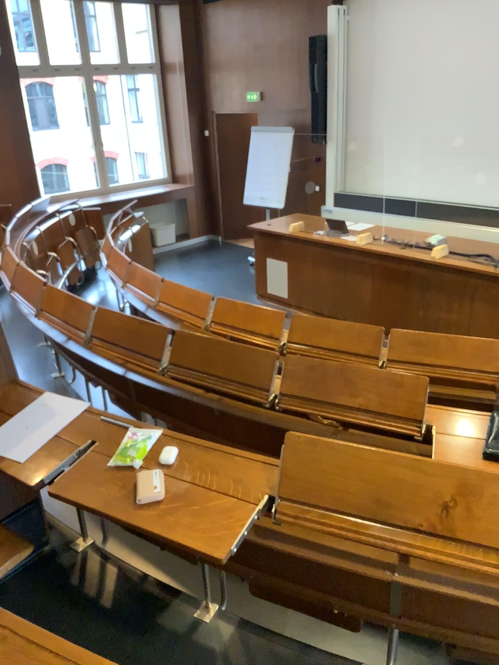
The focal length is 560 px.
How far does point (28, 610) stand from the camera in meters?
1.93

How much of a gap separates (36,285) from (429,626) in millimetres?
2930

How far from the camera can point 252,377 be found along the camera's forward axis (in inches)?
91.7

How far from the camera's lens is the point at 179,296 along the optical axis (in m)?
3.79

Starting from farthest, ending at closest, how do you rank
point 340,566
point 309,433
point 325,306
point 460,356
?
point 325,306, point 460,356, point 309,433, point 340,566

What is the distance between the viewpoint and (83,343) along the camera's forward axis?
10.2ft

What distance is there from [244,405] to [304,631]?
91cm

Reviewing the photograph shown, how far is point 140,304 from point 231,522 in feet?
10.2

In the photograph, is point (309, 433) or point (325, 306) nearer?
point (309, 433)

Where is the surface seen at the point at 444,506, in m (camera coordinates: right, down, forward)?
(0.43, 0.40, 1.23)

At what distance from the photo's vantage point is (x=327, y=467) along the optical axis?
1330mm

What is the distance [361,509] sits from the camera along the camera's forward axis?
130cm

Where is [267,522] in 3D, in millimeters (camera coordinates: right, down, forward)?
(49, 501, 1414)

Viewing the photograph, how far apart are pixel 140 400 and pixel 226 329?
66cm

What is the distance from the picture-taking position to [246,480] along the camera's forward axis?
146 cm

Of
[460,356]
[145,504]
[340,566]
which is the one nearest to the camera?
[145,504]

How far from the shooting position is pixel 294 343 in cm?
311

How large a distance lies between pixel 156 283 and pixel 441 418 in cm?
251

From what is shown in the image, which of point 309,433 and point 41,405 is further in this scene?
point 309,433

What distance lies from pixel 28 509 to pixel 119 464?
0.69 m

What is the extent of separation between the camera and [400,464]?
1267 mm

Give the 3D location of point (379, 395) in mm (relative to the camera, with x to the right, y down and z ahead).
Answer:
(490, 261, 2080)

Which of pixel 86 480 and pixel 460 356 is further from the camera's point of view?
pixel 460 356
